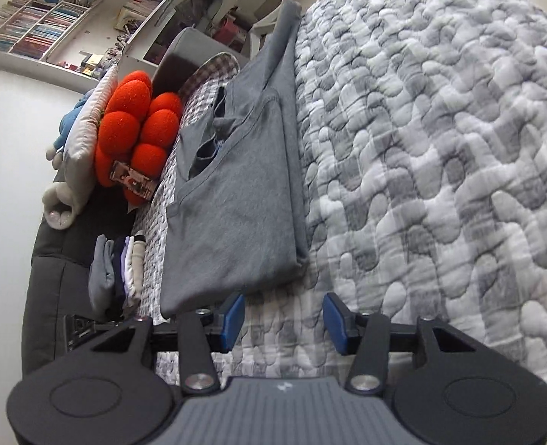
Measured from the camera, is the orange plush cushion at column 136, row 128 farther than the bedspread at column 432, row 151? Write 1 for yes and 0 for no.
1
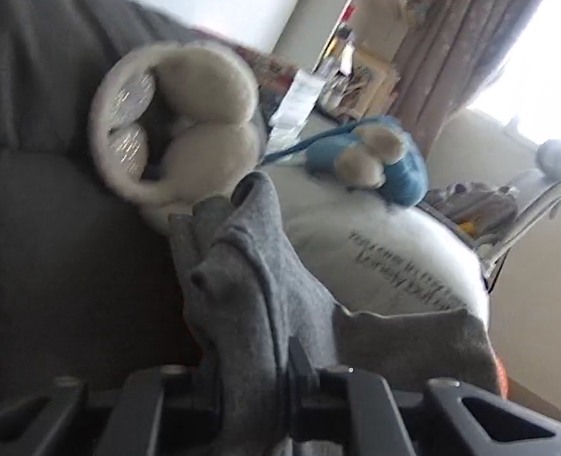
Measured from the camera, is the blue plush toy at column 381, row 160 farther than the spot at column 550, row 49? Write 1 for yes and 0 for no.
0
